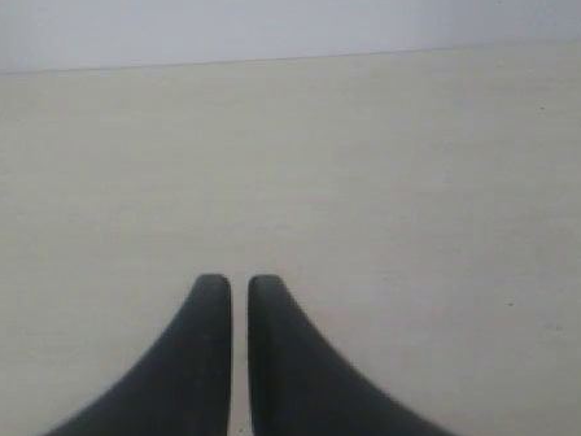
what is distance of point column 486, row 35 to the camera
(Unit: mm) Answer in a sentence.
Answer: From the lens, point column 486, row 35 is about 623 millimetres away.
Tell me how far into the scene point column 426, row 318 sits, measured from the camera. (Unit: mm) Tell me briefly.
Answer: Point column 426, row 318 sits 352 millimetres from the camera.
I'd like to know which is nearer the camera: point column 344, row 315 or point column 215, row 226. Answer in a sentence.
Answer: Measured from the camera, the closer of point column 344, row 315 and point column 215, row 226 is point column 344, row 315.
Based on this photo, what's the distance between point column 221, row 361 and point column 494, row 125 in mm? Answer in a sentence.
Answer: A string stretched from point column 221, row 361 to point column 494, row 125 would measure 469 millimetres.
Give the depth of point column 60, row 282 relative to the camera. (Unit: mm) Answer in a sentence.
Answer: Looking through the camera, point column 60, row 282 is about 376 millimetres away.
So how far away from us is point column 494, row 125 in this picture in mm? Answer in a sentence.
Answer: The estimated depth of point column 494, row 125 from the camera is 513 millimetres.
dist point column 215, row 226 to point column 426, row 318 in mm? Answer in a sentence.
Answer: A straight line from point column 215, row 226 to point column 426, row 318 would be 144 millimetres long.
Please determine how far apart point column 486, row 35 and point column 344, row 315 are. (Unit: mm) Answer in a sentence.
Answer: Point column 344, row 315 lies at a distance from point column 486, row 35 of about 388 millimetres.
